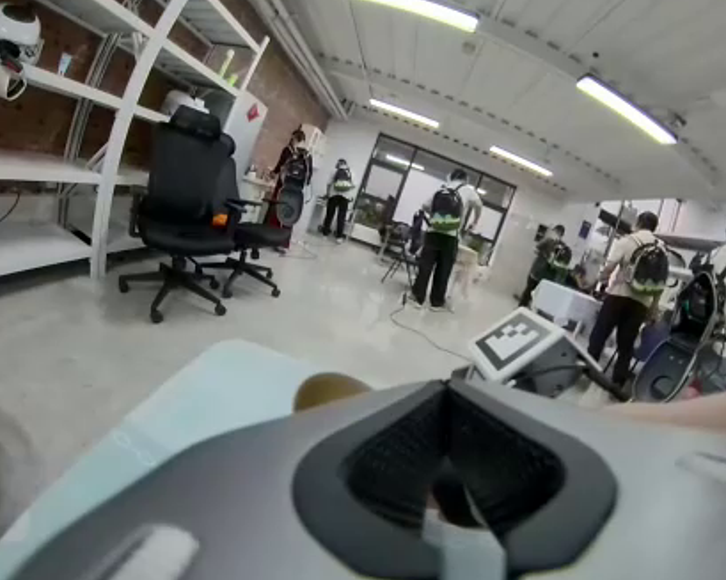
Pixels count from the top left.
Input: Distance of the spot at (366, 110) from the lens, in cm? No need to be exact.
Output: 447 cm.
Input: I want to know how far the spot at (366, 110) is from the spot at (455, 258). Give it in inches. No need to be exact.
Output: 143 in.
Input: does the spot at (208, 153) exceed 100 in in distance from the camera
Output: No.
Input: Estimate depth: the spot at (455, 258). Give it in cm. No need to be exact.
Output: 273 cm.
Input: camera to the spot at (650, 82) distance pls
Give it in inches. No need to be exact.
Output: 40 in.
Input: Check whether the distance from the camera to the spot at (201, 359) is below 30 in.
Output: Yes.
